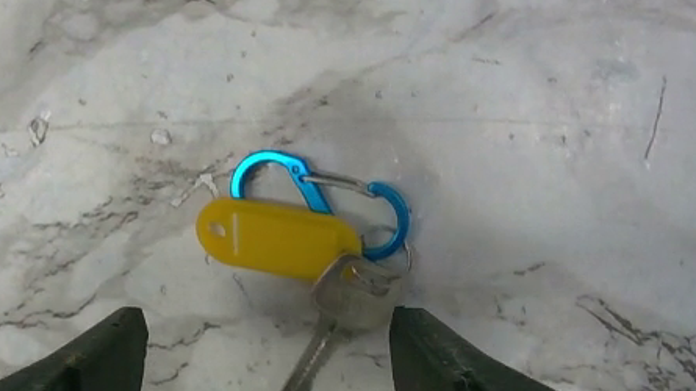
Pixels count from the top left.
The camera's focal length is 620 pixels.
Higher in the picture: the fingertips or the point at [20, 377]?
The fingertips.

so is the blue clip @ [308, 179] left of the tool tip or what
No.

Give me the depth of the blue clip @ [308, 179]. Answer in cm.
17.6

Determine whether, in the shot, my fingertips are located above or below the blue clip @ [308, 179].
Below.

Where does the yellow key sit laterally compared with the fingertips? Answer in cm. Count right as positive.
-0.1

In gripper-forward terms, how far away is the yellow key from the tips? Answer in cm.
3.3

